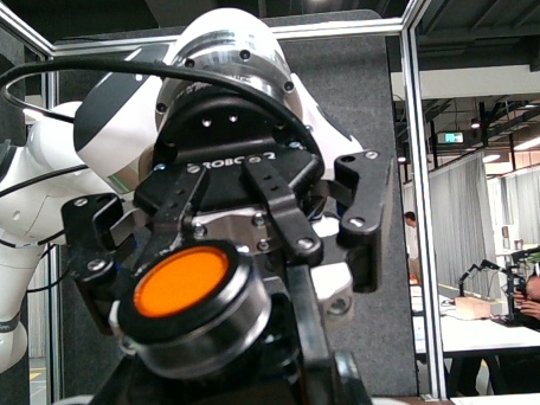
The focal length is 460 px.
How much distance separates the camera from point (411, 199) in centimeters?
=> 146.2 cm
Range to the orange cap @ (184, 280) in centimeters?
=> 11.0 cm
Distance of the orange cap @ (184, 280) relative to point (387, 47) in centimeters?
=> 159.5 cm
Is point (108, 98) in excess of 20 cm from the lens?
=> yes
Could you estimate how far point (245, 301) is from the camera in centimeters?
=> 10.4 cm
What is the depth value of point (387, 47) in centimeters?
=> 155.0 cm
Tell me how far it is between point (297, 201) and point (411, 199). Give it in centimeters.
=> 135.5 cm
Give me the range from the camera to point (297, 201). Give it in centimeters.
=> 18.1 cm
